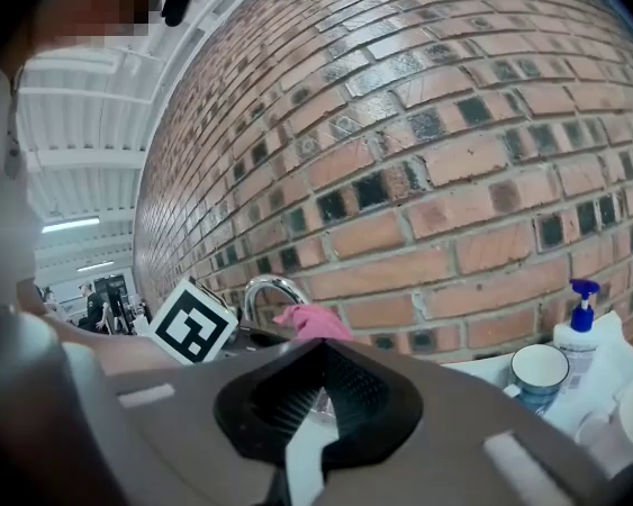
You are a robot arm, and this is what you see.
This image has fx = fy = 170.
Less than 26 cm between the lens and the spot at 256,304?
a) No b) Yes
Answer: a) No
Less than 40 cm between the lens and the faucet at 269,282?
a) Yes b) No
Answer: a) Yes
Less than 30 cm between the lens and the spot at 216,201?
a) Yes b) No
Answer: b) No
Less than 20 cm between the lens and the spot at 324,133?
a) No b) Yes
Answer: a) No
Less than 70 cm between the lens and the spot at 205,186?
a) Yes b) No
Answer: a) Yes
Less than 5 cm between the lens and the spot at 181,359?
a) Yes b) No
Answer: b) No
